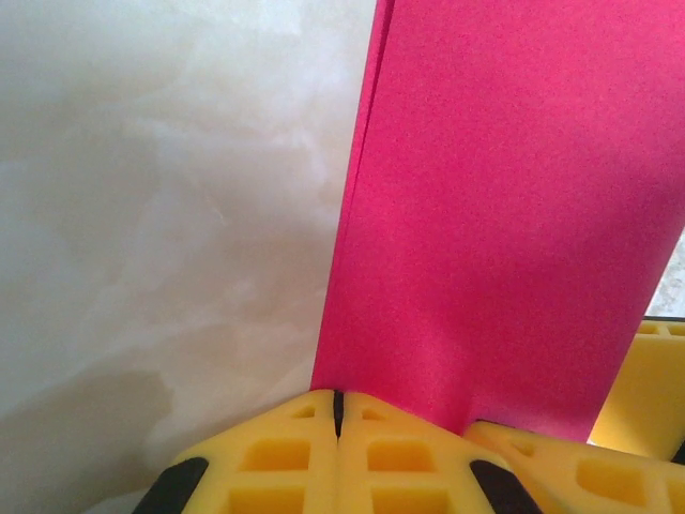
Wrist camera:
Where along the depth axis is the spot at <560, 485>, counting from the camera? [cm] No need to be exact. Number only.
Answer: 7
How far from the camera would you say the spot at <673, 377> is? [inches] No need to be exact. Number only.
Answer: 5
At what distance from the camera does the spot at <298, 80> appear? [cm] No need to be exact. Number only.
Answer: 6
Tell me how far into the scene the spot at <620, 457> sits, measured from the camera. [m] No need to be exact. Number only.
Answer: 0.08
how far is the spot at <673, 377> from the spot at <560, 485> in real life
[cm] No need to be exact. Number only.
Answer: 9
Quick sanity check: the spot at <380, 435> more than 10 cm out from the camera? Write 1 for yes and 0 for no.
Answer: 0
